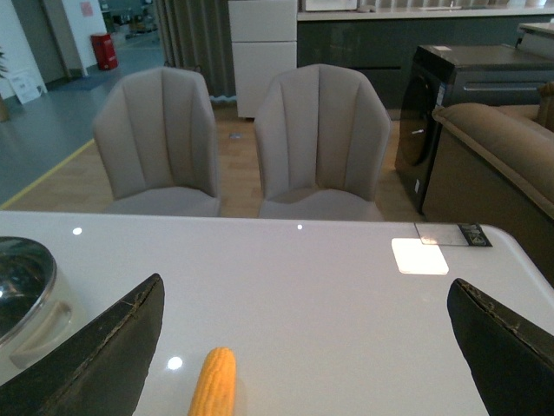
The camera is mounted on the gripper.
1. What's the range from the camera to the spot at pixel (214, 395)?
36.8 cm.
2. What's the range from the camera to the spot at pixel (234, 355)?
43.4 cm.
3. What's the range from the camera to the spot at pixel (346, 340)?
49.7 cm.
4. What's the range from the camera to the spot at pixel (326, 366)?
45.8 cm.
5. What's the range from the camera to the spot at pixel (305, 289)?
58.8 cm.
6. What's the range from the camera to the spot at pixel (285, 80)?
115.1 cm.
